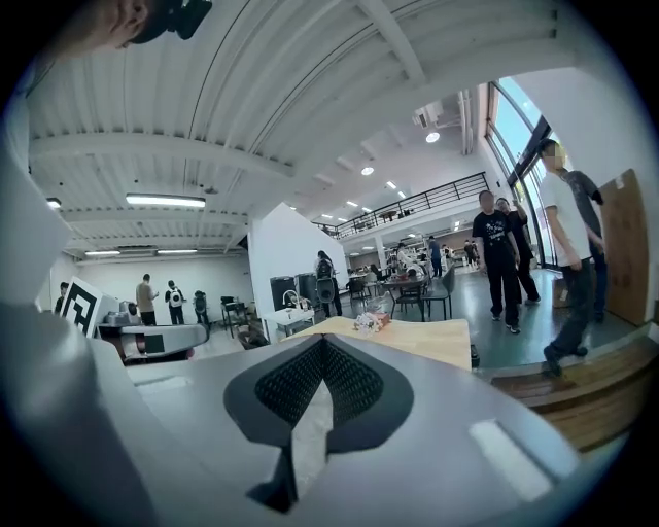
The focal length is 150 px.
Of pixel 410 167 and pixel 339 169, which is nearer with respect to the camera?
pixel 410 167

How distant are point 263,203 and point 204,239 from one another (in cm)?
279.3

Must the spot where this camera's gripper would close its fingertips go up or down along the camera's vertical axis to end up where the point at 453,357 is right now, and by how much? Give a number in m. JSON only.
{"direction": "down", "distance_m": 0.463}

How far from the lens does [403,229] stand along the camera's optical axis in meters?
6.260

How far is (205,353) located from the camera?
244.9 cm

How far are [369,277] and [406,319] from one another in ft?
6.848

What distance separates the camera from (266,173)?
181.2 cm

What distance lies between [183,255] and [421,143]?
1035.5 cm

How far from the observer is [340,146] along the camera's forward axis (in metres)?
1.558

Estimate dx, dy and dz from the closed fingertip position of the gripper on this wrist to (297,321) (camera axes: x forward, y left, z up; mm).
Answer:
(1880, 399, -794)

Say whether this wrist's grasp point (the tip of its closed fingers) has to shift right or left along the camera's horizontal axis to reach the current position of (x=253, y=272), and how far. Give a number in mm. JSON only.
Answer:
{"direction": "left", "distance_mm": 1527}

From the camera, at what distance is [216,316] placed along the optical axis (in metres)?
4.697

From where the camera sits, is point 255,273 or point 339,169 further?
point 339,169

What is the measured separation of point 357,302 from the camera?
4.309 meters

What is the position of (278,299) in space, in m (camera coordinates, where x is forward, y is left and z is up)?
(3.384, 1.106, -0.915)

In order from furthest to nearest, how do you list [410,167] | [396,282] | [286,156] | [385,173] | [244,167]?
[385,173]
[410,167]
[396,282]
[286,156]
[244,167]

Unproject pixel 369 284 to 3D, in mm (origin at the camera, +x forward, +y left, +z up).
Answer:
(4316, -1192, -739)

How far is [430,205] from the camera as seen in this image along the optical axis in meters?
5.653

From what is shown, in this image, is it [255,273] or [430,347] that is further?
[255,273]

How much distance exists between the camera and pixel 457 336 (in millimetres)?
767

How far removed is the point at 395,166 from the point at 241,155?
23.200 ft

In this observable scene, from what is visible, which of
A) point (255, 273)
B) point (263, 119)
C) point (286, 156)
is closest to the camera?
point (263, 119)

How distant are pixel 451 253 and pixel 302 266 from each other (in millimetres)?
6858

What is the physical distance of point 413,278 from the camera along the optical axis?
7.637ft

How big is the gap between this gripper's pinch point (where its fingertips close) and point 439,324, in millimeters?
1318

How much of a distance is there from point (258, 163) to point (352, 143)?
114.6 cm

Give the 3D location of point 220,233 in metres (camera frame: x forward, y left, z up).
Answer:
(4.046, 3.136, 0.755)
